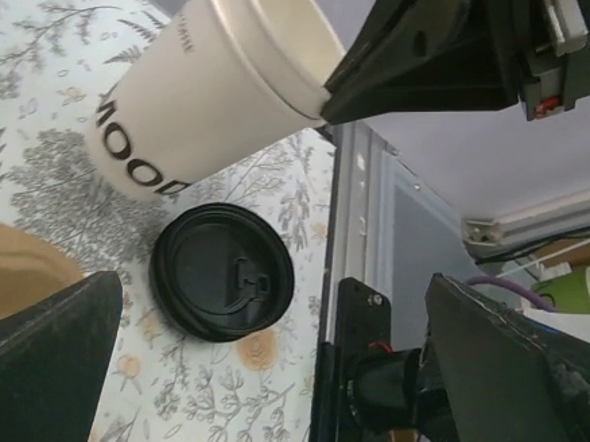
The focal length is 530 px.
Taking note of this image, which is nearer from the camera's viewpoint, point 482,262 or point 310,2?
point 310,2

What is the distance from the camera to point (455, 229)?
2.295 ft

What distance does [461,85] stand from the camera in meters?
0.21

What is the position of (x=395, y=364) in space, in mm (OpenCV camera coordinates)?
(79, 113, 418)

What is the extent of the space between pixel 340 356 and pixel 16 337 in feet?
1.24

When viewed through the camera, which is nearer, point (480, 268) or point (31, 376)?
point (31, 376)

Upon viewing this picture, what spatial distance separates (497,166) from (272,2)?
44.0 centimetres

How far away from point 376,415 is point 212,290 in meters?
0.18

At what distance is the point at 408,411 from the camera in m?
0.40

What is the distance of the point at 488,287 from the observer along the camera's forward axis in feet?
2.20

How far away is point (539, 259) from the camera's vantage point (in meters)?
0.81

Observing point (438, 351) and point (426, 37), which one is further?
point (426, 37)

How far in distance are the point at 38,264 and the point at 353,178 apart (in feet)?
1.25

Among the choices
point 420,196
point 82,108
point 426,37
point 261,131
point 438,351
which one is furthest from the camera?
point 420,196

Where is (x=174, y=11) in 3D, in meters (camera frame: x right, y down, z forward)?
(-0.104, -0.181, 0.453)

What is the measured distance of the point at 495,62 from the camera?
19.5 centimetres

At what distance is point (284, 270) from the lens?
372mm

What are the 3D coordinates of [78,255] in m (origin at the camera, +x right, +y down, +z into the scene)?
(-0.130, 0.021, 0.313)

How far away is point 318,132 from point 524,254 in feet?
1.19

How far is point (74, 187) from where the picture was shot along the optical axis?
324 millimetres

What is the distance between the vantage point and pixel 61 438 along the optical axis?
0.11 meters

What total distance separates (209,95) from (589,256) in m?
0.71

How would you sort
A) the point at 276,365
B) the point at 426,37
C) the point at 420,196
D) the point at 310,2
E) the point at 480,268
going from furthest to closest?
1. the point at 480,268
2. the point at 420,196
3. the point at 276,365
4. the point at 310,2
5. the point at 426,37
